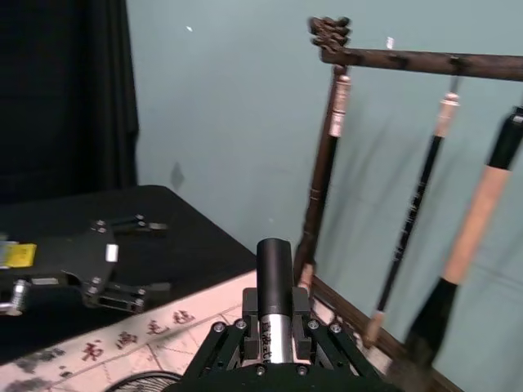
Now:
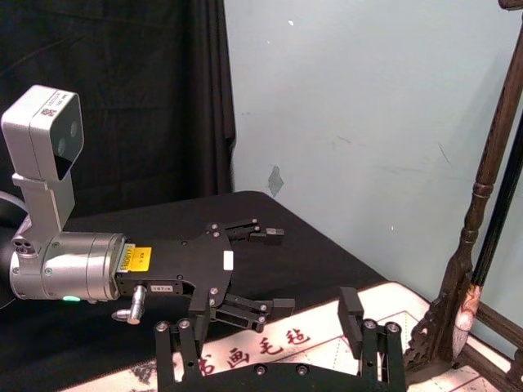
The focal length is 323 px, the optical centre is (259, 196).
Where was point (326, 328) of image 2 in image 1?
[209, 308]
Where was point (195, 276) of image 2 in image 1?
[78, 268]
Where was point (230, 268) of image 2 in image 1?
[113, 259]
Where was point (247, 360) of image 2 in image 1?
[135, 341]
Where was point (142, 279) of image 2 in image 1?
[24, 274]
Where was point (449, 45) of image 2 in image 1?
[308, 73]
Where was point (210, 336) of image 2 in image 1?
[102, 322]
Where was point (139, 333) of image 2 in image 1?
[24, 328]
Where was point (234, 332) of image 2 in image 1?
[124, 317]
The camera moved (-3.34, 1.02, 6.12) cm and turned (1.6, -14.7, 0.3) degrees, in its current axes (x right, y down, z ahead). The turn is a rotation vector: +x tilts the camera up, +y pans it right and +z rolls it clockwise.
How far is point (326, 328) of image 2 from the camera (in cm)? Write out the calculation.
Match in image 1: (209, 308)
Lens distortion: small
Corrected for the turn = (209, 308) rotated by (-1.6, 14.7, -0.3) degrees = (293, 318)
Disparity in x = 293 - 326 = -33 px
Pixels from centre = 293 - 259 = 34 px
Depth = (focal length * move right - pixels from centre * move ahead) / disparity = (323 * (-3.34) - 34 * 6.12) / (-33) = (-1078.82 - 208.08) / (-33) = -1286.9 / (-33) = 39.0 cm
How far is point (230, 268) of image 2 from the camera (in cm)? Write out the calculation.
Match in image 1: (113, 259)
Lens distortion: small
Corrected for the turn = (113, 259) rotated by (-1.6, 14.7, -0.3) degrees = (204, 264)
Disparity in x = 204 - 230 = -26 px
Pixels from centre = 204 - 259 = -55 px
Depth = (focal length * move right - pixels from centre * move ahead) / disparity = (323 * (-3.34) - (-55) * 6.12) / (-26) = (-1078.82 - (-336.6)) / (-26) = -742.22 / (-26) = 28.5 cm
